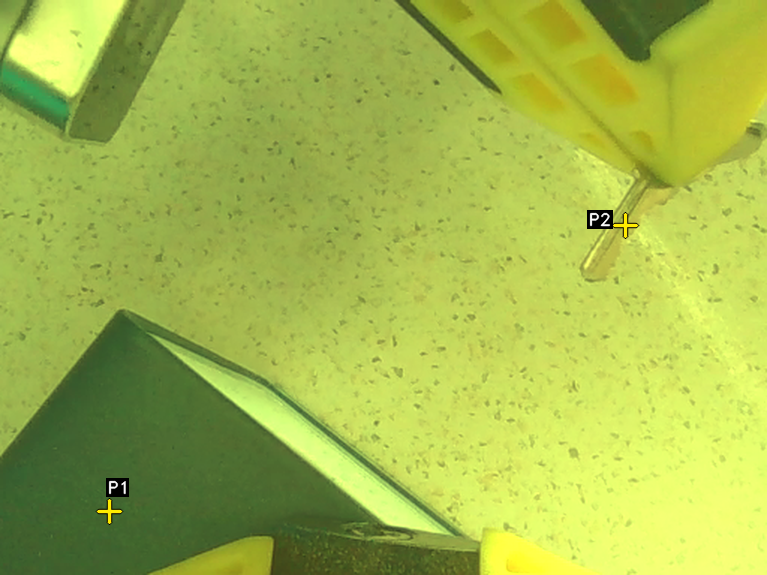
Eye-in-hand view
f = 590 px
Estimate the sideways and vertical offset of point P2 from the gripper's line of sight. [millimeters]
Right by 46 mm, up by 46 mm.
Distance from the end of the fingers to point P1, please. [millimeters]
Approximately 45 mm.
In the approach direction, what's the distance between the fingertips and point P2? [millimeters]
Approximately 39 mm.
